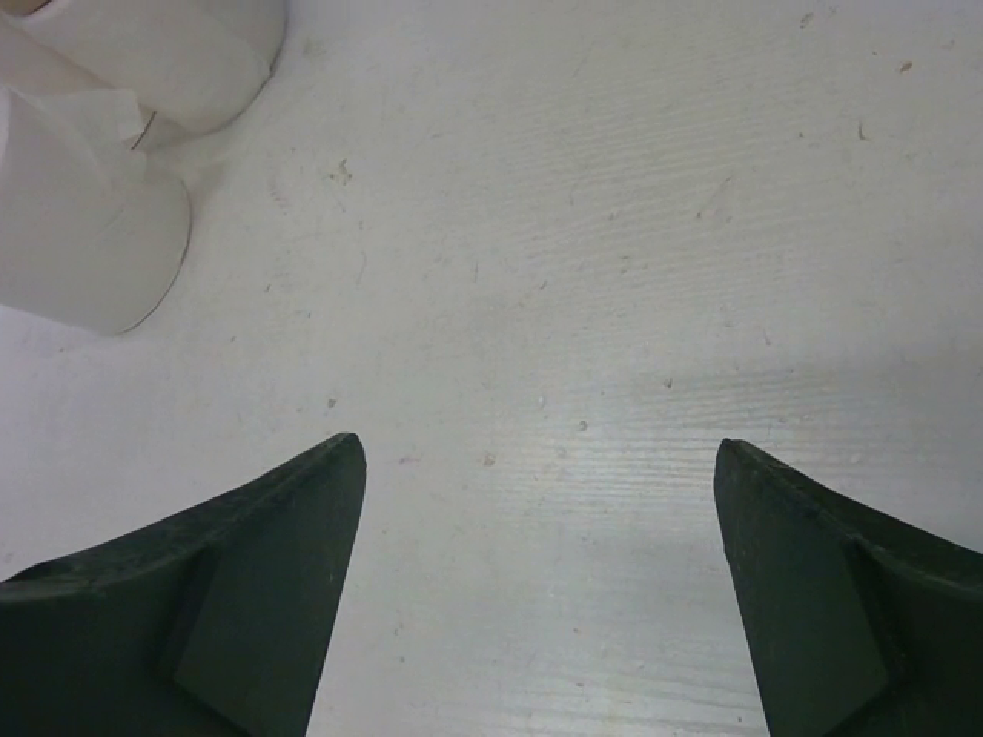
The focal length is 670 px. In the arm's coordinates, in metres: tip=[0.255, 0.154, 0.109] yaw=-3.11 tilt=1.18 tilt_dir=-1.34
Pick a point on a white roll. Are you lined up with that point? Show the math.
White roll: at (46, 226)
Where the gripper would land if lowered straight down: (668, 487)
Error right in the image ~ -0.293 m
Error up in the image ~ 0.134 m
Image right, in the arm's axes = (cos(yaw), sin(yaw)) = (cos(-3.11), sin(-3.11)) = (-1.000, -0.032)
Image up, in the arm's axes = (-sin(yaw), cos(yaw)) = (0.032, -1.000)
Move = error right * image right + error up * image up = -0.293 * (-1.000, -0.032) + 0.134 * (0.032, -1.000) = (0.297, -0.125) m
Goal = tip + move = (0.255, 0.154) + (0.297, -0.125) = (0.552, 0.029) m
Distance to move = sqrt(0.297**2 + (-0.125)**2) = 0.322 m
Lined up (within 0.02 m)? 0.322 >= 0.02, so no
